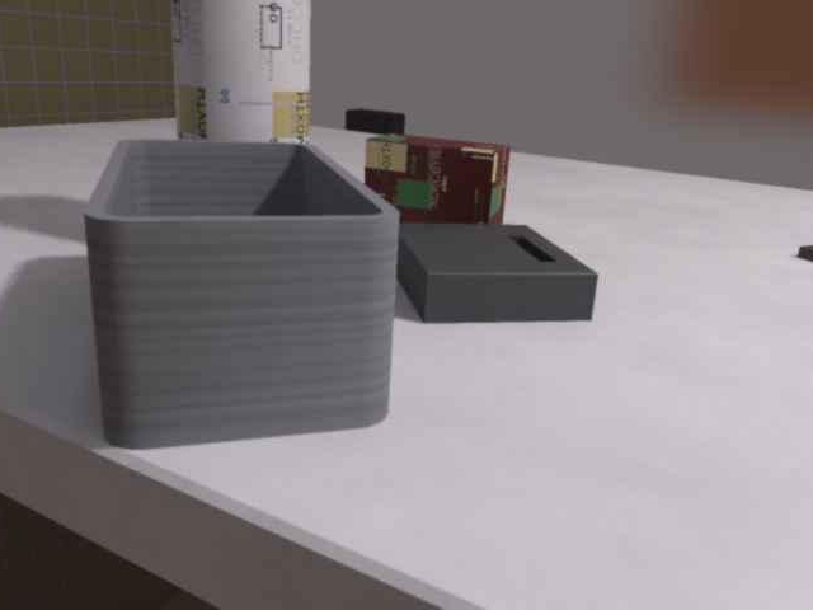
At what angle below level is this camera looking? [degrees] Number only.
19
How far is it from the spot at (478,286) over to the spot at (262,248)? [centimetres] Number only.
11
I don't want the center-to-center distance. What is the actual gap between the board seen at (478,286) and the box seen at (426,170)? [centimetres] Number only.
2
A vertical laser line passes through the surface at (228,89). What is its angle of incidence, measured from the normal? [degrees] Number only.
90
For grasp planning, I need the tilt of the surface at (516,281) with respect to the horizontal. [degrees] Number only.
89
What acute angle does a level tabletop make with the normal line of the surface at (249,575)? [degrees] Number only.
0
